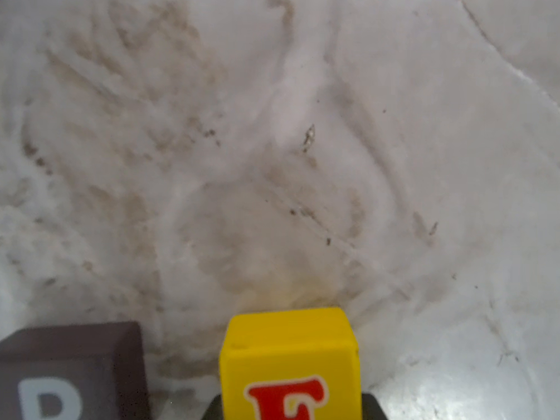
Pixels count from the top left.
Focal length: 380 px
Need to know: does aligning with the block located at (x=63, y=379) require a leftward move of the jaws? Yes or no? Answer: Yes.
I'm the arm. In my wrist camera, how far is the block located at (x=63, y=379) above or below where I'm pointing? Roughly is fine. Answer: 2cm up.
